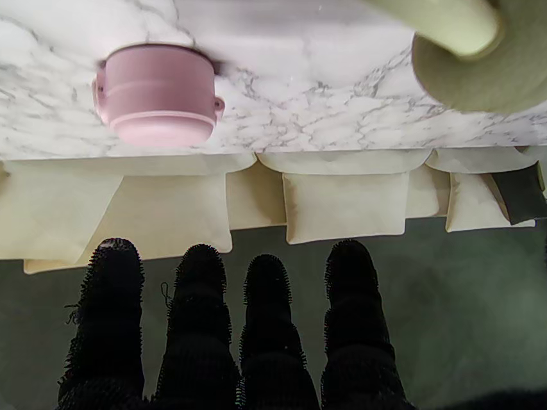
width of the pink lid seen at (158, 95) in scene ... 2.8 inches
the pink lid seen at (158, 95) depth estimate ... 7.4 inches
